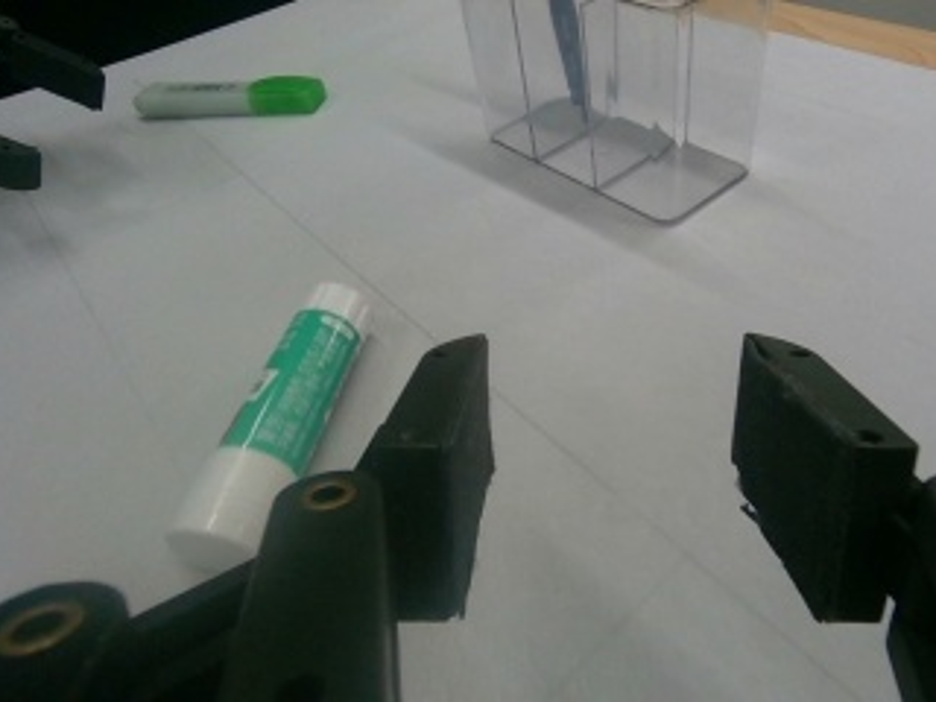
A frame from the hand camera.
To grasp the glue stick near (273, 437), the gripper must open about 24 mm.
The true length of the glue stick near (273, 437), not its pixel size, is 97 mm.
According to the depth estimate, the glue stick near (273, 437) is 179 mm from the camera.
